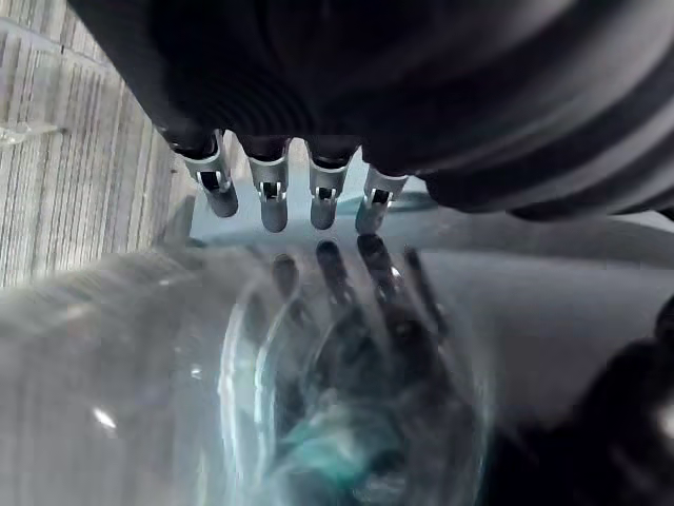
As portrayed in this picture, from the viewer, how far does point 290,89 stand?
67 millimetres

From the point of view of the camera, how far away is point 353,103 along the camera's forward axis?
6.7 centimetres

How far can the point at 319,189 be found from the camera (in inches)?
6.94

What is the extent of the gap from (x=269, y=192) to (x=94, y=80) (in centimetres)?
45.4

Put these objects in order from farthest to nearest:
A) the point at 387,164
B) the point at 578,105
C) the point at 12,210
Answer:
the point at 12,210, the point at 387,164, the point at 578,105

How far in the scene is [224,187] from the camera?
14.9 cm

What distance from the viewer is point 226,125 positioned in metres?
0.085

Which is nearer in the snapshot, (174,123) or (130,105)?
(174,123)

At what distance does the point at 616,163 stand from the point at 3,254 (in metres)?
0.568

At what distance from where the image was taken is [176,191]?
1.686 ft

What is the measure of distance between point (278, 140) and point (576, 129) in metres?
0.085

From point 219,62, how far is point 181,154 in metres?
0.080

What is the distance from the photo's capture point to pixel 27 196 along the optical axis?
0.391 metres

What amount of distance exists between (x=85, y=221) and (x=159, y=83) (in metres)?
0.478

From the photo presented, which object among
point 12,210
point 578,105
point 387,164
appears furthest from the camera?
point 12,210

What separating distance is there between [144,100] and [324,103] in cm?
5.4

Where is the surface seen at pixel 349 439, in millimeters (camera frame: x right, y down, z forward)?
(1, 86, 157)

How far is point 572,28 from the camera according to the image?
5.5 centimetres

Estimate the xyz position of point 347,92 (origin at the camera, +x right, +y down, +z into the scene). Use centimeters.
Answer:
(0.0, -3.4, 6.4)

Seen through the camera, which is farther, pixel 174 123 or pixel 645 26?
pixel 174 123

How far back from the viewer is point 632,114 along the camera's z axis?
69mm

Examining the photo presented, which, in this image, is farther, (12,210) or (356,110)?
(12,210)

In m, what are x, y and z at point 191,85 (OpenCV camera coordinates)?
(-0.034, -0.039, 0.070)
